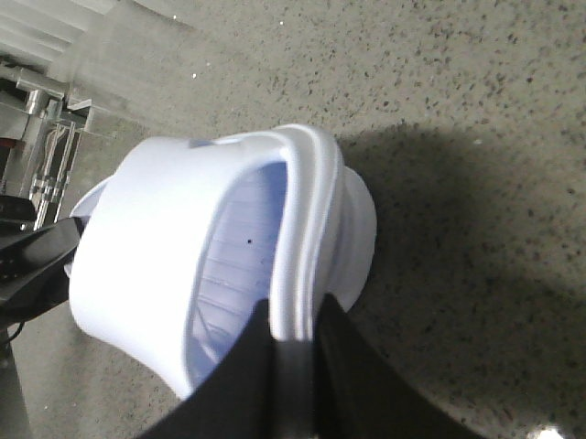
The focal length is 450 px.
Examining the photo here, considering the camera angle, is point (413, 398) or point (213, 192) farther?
point (213, 192)

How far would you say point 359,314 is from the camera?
191 millimetres

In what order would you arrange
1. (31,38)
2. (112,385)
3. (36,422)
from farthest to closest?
(31,38), (36,422), (112,385)

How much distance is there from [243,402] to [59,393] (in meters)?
0.516

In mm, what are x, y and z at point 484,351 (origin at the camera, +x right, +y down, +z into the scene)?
(61, 46, 146)

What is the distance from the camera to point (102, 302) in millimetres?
150

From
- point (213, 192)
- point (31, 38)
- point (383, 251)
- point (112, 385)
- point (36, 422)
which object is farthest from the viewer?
point (31, 38)

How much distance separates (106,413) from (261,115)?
27.9cm

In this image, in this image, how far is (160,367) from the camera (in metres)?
0.132

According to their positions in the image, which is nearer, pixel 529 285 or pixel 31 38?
pixel 529 285

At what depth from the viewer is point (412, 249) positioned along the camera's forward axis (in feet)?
0.583

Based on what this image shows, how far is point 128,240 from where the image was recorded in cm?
14.5

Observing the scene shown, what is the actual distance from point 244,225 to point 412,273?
6.8 centimetres

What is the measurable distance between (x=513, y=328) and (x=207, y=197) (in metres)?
0.103

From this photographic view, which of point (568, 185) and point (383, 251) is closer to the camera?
point (568, 185)

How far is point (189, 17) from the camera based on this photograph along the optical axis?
18.13 inches

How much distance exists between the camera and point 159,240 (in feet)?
0.444

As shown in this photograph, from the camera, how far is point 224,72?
0.361m

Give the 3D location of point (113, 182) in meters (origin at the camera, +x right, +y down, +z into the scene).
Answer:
(-0.067, -0.010, 0.165)

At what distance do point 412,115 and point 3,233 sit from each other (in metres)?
0.345

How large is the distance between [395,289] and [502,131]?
2.81 inches

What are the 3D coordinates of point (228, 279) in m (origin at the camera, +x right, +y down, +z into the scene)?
(-0.024, 0.025, 0.160)

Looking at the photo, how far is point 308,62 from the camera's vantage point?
269 millimetres
